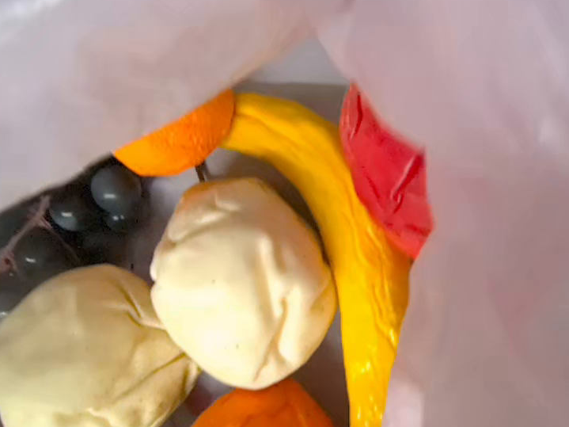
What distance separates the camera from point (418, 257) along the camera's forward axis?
15.1 centimetres

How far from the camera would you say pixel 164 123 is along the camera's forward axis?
0.652ft

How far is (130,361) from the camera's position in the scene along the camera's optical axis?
0.702ft

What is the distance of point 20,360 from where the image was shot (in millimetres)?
216

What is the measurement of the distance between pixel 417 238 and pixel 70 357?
136 mm

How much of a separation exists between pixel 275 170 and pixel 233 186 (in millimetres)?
27

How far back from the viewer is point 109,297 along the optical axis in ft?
0.717

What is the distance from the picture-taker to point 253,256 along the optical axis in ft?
0.610

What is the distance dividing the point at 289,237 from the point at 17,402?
0.383ft

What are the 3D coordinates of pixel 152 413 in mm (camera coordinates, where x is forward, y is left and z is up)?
(218, 49, -74)

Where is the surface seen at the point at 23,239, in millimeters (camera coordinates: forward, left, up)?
(246, 104, -11)

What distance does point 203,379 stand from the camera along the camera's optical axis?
0.242m

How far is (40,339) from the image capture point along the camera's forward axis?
216mm

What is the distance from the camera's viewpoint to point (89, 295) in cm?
21.9

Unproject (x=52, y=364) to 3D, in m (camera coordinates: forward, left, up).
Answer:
(0.213, 0.082, -0.053)
